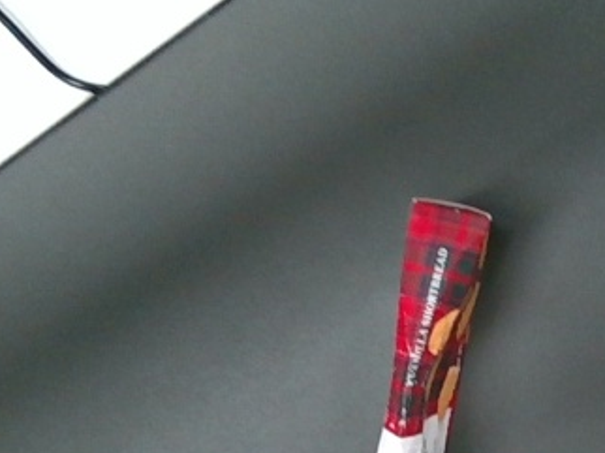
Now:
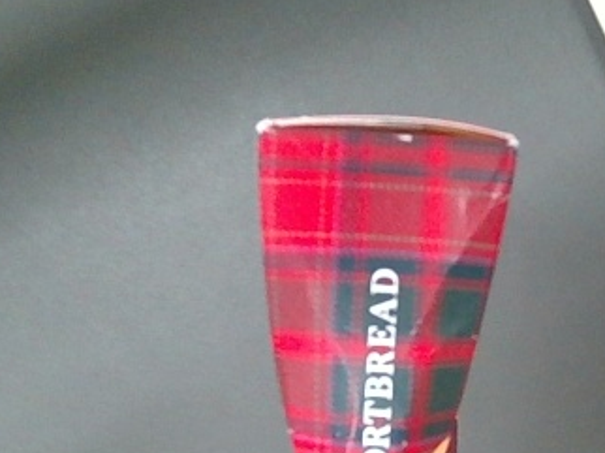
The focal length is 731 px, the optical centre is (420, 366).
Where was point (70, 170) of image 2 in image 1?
[174, 391]
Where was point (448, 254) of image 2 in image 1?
moved
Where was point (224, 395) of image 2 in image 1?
out of view
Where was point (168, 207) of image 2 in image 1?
[277, 421]
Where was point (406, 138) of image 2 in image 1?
moved
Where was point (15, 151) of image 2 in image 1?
[118, 377]
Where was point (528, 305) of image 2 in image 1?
out of view
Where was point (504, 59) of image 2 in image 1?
out of view
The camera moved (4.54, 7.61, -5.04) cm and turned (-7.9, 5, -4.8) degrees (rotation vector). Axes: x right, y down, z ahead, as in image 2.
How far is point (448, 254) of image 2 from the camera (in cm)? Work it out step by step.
Match in image 1: it moved, so can't triangulate
Depth ≈ 11.6 cm
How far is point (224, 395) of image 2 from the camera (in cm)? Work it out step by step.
Match in image 1: out of view, so can't triangulate
Depth ≈ 56.8 cm
